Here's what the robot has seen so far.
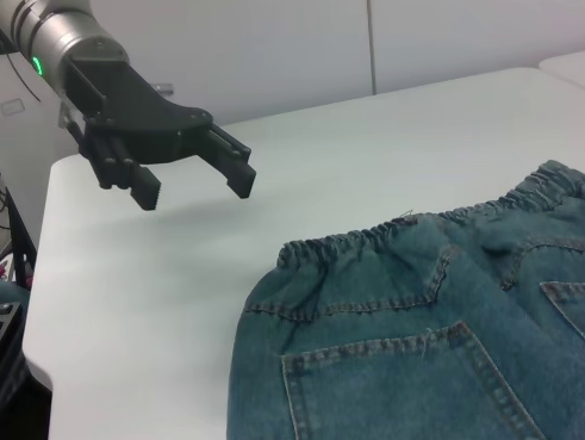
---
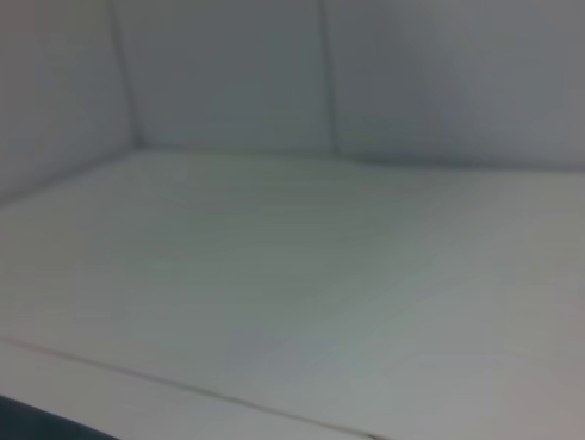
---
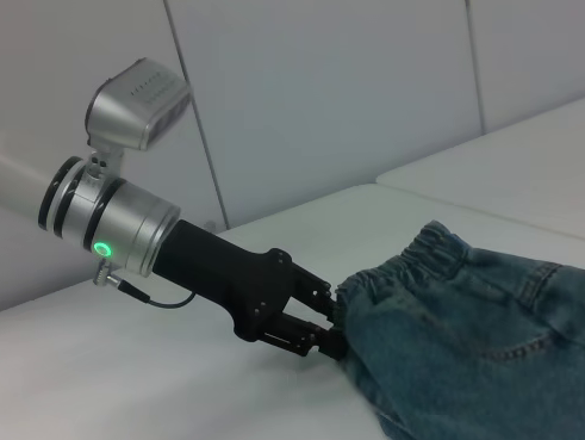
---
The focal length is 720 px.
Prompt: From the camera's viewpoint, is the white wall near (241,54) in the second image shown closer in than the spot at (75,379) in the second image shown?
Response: No.

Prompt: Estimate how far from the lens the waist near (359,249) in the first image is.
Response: About 53.9 cm.

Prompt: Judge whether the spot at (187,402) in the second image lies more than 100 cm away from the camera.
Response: No.

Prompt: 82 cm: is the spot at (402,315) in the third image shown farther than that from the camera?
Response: No.

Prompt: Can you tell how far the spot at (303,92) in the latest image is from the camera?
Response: About 87.8 cm.

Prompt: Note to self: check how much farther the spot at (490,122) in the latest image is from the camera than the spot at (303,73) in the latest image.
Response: About 13.4 cm.

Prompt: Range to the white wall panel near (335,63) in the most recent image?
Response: About 88.8 cm.

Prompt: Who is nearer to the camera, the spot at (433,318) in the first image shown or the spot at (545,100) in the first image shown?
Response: The spot at (433,318) in the first image shown.

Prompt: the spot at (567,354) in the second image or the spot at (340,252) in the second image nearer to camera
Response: The spot at (567,354) in the second image.

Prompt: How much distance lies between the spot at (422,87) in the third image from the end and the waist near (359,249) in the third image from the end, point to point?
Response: About 40.5 cm.

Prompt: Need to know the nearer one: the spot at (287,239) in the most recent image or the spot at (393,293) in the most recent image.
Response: The spot at (393,293) in the most recent image.

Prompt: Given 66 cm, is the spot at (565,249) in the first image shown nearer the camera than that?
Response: Yes.

